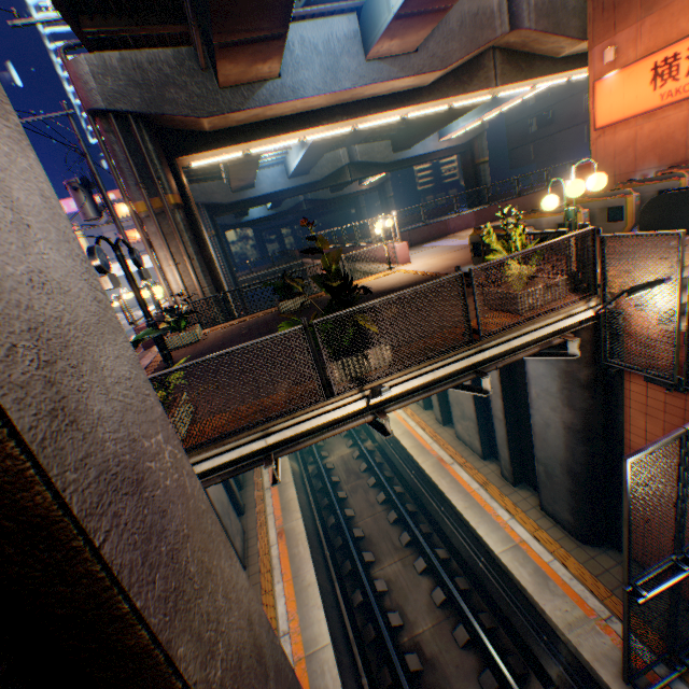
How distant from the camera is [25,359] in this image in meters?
1.54

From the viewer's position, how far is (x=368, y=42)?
39.8 ft

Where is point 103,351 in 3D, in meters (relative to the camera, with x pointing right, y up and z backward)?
(-1.59, -0.05, -2.28)

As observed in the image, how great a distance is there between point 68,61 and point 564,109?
4686 centimetres

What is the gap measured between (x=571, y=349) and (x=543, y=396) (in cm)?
209

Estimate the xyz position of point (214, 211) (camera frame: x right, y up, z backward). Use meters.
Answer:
(-12.53, 12.84, -33.28)

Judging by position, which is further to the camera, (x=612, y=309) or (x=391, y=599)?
(x=391, y=599)

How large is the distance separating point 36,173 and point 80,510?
2.12 meters

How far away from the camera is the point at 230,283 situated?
34.2m

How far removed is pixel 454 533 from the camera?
34.7 ft

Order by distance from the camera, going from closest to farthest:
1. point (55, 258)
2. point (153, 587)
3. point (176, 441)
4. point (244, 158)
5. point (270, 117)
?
point (153, 587) < point (55, 258) < point (176, 441) < point (270, 117) < point (244, 158)

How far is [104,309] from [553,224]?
34.8 feet

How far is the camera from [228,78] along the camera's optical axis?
36.9ft

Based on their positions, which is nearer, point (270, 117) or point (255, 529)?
point (255, 529)

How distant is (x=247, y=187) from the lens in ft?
104

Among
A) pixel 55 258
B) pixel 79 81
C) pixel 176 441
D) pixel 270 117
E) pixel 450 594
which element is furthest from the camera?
pixel 270 117

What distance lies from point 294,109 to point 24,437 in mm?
15030

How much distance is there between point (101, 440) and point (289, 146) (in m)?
30.7

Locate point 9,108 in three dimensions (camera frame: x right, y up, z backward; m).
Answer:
(-2.12, 1.50, -2.18)

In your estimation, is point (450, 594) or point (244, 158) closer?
point (450, 594)

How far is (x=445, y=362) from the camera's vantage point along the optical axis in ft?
18.4

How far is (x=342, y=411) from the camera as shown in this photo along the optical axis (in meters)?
5.18

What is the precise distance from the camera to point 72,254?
232 centimetres
